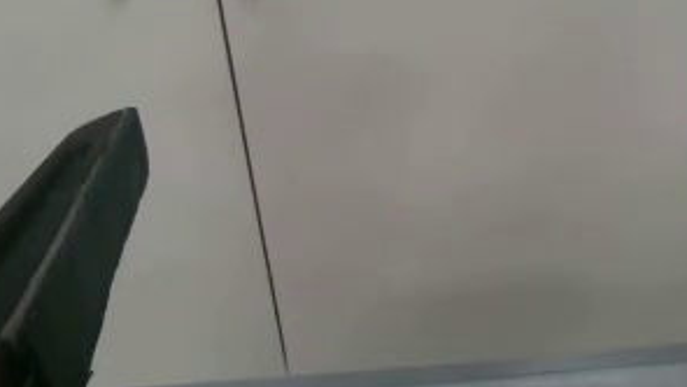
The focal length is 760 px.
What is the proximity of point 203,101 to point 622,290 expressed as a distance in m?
0.414

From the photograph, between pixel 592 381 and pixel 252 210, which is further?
pixel 592 381

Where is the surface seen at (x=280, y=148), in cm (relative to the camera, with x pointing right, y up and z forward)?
(-4.5, 3.2, 53.9)

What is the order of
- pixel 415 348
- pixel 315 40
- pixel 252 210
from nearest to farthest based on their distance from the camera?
1. pixel 315 40
2. pixel 252 210
3. pixel 415 348

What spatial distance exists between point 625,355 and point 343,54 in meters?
0.536

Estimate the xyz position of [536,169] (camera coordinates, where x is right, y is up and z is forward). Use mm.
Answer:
(145, 19, 571)

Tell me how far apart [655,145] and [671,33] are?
0.327 ft

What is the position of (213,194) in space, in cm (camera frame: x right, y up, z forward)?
(-9.6, 0.0, 56.6)

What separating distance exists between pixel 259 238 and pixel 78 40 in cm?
20.8

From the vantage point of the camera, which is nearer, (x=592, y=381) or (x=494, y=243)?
(x=494, y=243)

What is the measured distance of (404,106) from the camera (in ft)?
1.711

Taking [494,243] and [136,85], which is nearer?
[136,85]

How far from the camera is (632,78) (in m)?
0.519

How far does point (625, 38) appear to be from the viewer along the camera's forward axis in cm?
49.6

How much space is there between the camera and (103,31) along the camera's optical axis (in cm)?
46.6

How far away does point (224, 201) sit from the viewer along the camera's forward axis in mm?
570

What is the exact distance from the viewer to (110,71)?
1.595 ft

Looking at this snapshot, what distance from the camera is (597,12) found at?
0.480 m

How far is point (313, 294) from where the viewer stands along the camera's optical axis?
654mm

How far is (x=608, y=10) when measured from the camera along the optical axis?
0.479 m

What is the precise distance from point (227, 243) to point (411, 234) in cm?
14.5

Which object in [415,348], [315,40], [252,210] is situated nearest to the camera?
[315,40]

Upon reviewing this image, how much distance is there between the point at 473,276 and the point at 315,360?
175mm
